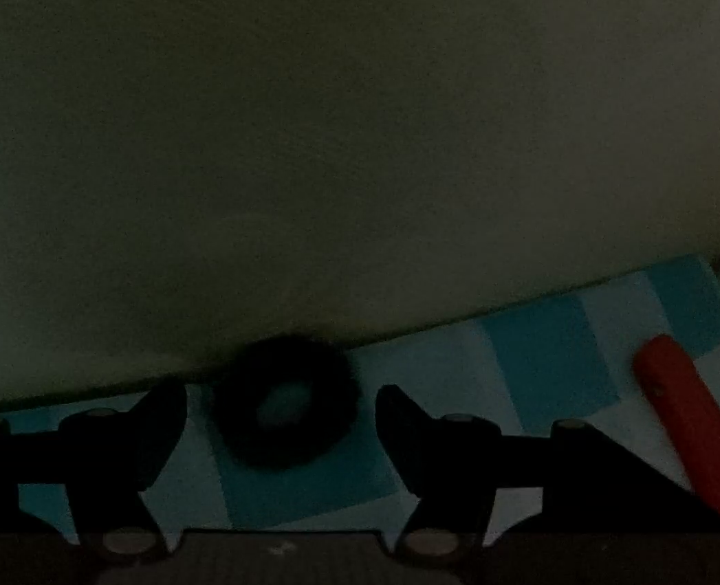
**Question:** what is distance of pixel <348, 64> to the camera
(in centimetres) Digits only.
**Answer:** 7.0

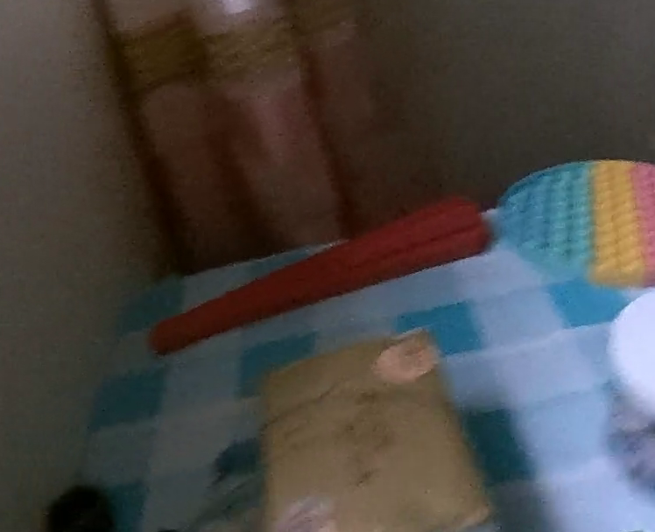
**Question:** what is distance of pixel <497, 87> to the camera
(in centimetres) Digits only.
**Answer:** 115.1

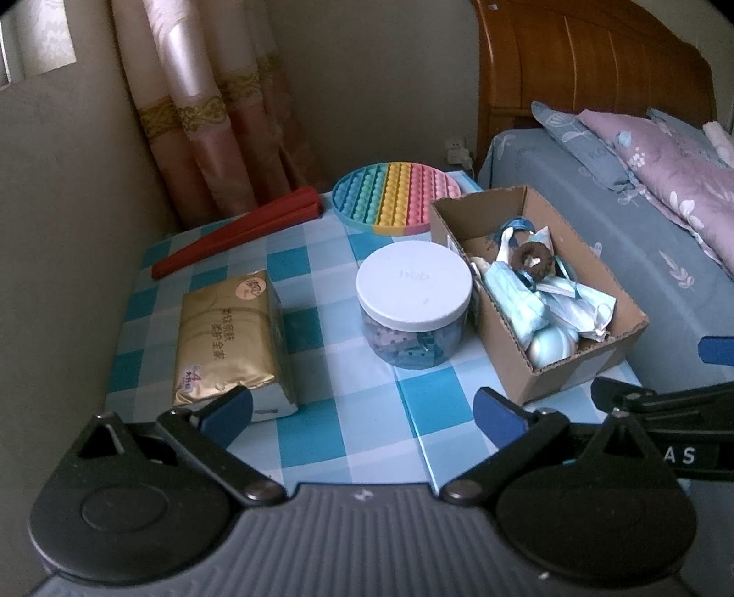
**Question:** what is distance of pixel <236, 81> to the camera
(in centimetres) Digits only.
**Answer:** 47.7

